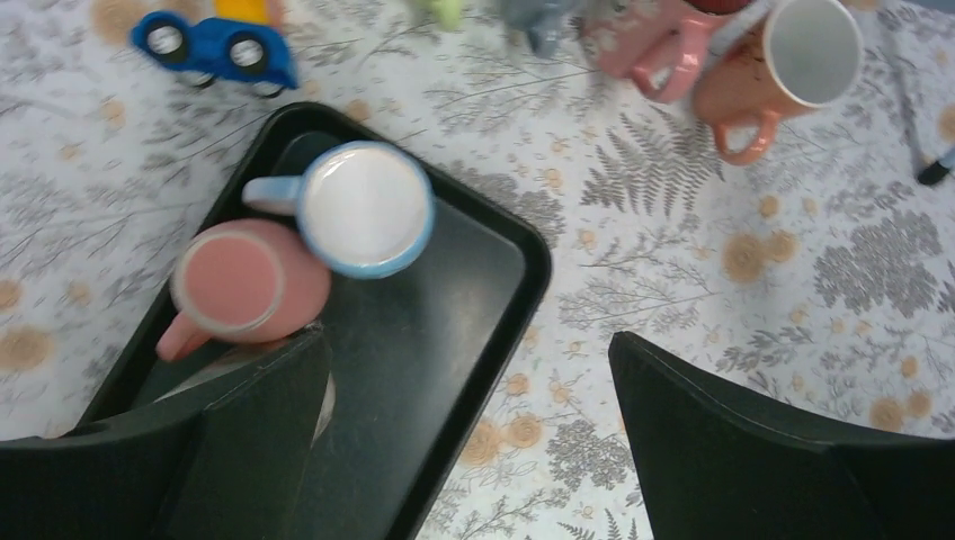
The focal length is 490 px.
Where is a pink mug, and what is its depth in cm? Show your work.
Pixel: (250, 281)
Endpoints: (225, 223), (249, 342)
Apparent size = √((249 - 225)² + (342 - 223)²) = 121 px
Real size ≈ 6.7 cm
Depth = focal length × real size / apparent size = 490 × 6.7 / 121 = 27.1 cm
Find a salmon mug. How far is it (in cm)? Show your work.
Pixel: (777, 92)
Endpoints: (745, 34), (808, 113)
Apparent size = √((808 - 745)² + (113 - 34)²) = 101 px
Real size ≈ 7.2 cm
Depth = focal length × real size / apparent size = 490 × 7.2 / 101 = 34.9 cm
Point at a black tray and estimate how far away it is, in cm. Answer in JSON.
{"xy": [426, 326], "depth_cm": 38.4}
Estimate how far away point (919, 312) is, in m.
0.477
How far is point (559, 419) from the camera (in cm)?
40.4
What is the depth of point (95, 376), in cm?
34.0
